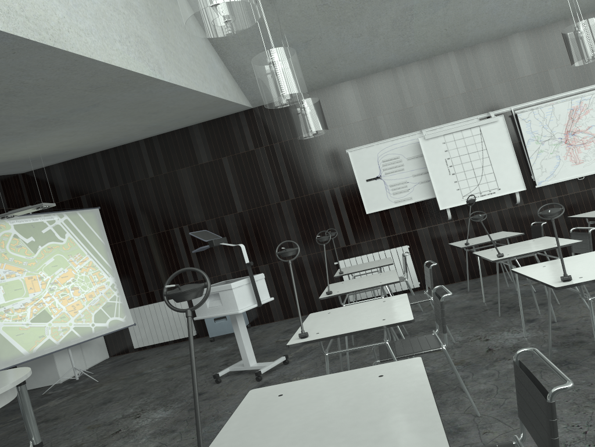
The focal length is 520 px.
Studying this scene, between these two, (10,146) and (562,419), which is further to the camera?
(10,146)

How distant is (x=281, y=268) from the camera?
7.87 m

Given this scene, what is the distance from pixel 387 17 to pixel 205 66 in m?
2.46

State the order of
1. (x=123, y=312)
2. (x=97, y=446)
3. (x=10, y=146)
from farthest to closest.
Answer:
(x=123, y=312)
(x=10, y=146)
(x=97, y=446)

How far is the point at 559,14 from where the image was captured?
7143mm

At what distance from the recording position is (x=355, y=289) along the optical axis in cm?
437

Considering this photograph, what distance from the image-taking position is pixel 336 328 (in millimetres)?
2912

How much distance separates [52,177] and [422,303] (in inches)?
242

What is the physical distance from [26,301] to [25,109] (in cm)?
334

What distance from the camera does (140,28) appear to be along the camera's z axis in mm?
4051

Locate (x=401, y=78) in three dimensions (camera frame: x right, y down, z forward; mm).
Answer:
(1539, -2139, 7603)

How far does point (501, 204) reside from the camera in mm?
7363

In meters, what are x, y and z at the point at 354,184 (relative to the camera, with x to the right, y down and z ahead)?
(0.84, -0.58, 7.68)

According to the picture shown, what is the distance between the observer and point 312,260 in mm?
7793

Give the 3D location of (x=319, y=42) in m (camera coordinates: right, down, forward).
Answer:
(0.29, -2.37, 6.75)

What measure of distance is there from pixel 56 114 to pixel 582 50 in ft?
16.6

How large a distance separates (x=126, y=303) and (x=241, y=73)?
12.1ft

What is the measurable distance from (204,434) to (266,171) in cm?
478

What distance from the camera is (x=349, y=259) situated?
7.65 meters

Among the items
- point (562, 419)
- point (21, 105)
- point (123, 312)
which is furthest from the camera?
point (123, 312)

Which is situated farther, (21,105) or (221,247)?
(221,247)

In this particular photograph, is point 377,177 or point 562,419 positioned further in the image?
point 377,177

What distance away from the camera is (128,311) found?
7.53 m
